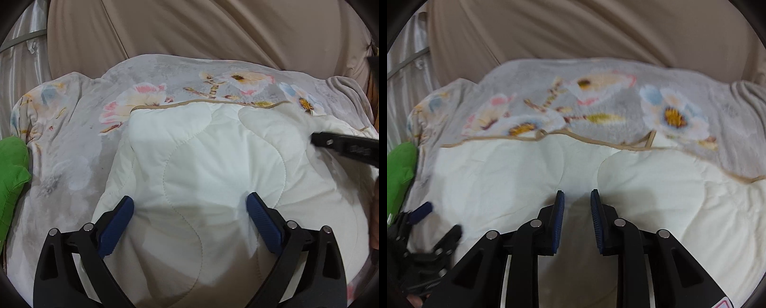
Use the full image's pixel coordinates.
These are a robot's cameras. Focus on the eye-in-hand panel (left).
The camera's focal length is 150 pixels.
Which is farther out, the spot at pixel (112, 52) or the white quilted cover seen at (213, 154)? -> spot at pixel (112, 52)
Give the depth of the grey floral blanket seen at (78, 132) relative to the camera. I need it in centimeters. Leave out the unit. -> 28.2
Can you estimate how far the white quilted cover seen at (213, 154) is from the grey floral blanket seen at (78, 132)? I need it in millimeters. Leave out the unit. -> 338
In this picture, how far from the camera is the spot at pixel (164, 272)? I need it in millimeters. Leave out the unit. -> 81
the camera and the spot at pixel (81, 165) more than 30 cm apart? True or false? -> false
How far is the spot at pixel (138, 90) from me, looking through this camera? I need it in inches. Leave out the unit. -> 14.1
